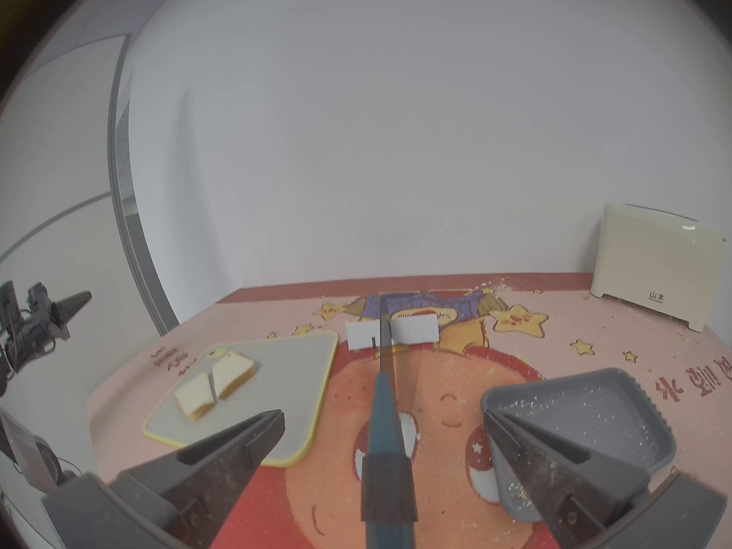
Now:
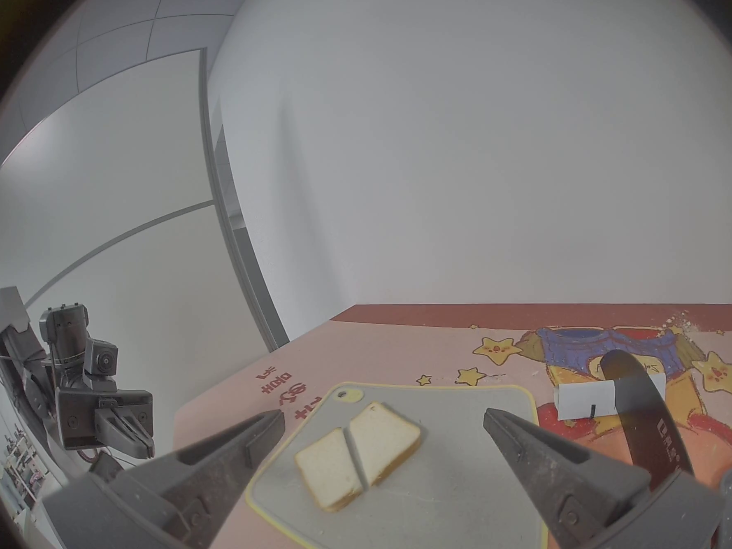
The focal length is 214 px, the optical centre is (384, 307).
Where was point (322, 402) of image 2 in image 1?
[197, 361]
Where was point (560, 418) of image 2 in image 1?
[350, 349]
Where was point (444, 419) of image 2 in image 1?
[274, 356]
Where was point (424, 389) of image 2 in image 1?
[267, 340]
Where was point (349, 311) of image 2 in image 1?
[233, 294]
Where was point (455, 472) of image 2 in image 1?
[271, 384]
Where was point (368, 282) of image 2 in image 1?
[249, 266]
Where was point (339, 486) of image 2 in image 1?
[198, 402]
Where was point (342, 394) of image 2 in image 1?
[212, 352]
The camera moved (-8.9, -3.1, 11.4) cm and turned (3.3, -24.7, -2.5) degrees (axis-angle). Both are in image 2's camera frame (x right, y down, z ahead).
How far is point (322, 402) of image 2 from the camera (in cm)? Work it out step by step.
Same point in image 1: (197, 361)
Lens distortion: too large to triangulate
Depth ~ 27.5 cm
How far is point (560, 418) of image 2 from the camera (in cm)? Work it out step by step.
Same point in image 1: (350, 349)
Lens distortion: too large to triangulate
Depth ~ 14.3 cm
